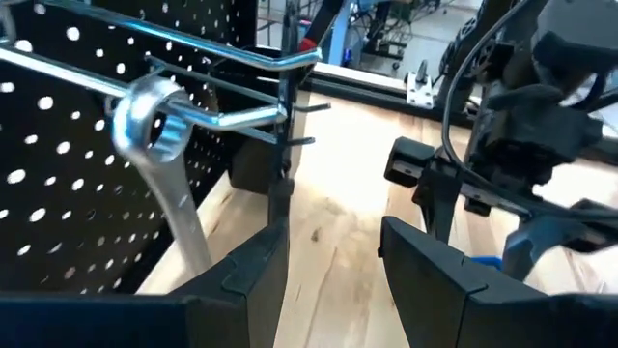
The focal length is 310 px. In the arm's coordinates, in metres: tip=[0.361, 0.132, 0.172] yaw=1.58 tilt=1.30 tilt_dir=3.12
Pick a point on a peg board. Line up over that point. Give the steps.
Peg board: pixel (58, 174)
Going straight down, the gripper lands: below the picture
Gap right in the picture ≈ -0.148 m
Gap up in the picture ≈ 0.062 m
Picture right, in the arm's axes = (cos(yaw), sin(yaw)) = (cos(1.58), sin(1.58)) = (-0.009, 1.000)
Picture up, in the arm's axes = (-sin(yaw), cos(yaw)) = (-1.000, -0.009)
Move = gap right × picture right + gap up × picture up = -0.148 × (-0.009, 1.000) + 0.062 × (-1.000, -0.009) = (-0.061, -0.149) m
New position = tip + move = (0.361, 0.132) + (-0.061, -0.149) = (0.300, -0.017) m
Length of the move = √((-0.061)² + (-0.149)²) = 0.161 m
Lined up to begin with (within 0.02 m)? 0.161 ≥ 0.02, so no
